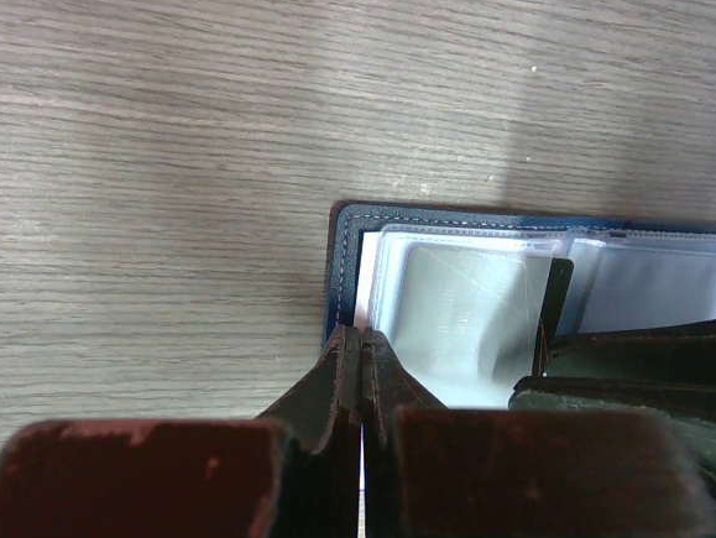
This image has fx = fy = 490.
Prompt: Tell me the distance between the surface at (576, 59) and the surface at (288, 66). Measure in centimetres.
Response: 8.4

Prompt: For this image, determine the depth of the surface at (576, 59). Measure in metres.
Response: 0.141

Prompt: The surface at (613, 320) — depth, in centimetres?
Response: 16.9

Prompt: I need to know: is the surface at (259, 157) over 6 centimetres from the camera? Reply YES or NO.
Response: YES.

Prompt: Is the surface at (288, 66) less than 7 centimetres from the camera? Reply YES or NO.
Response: NO.

